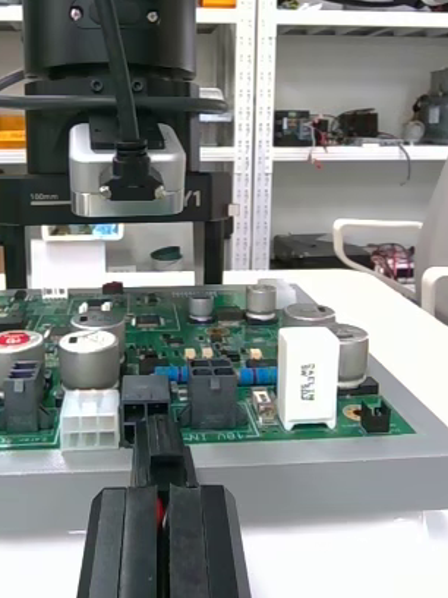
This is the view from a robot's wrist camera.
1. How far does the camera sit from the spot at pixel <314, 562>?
Roughly 149 mm.
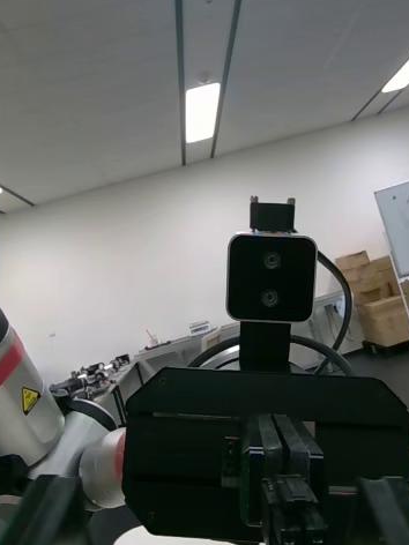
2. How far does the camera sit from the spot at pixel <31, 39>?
Roughly 2347 mm.
